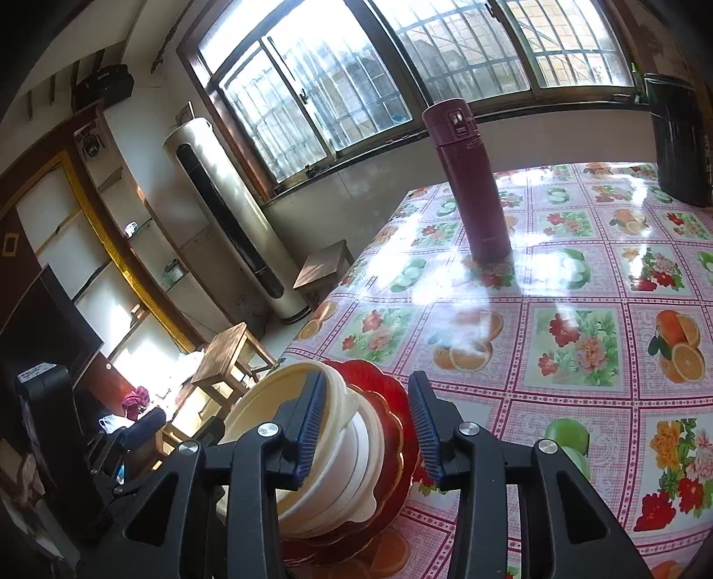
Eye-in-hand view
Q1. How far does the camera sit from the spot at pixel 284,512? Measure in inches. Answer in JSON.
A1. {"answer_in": 4.4}

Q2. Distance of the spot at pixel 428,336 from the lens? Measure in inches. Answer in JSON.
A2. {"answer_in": 12.1}

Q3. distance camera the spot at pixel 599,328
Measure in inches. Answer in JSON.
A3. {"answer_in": 7.6}

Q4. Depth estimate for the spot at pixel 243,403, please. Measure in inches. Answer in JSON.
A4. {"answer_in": 9.0}

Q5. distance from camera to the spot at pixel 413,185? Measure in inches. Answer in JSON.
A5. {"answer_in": 53.3}

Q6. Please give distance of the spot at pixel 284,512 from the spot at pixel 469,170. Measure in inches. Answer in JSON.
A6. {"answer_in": 14.4}

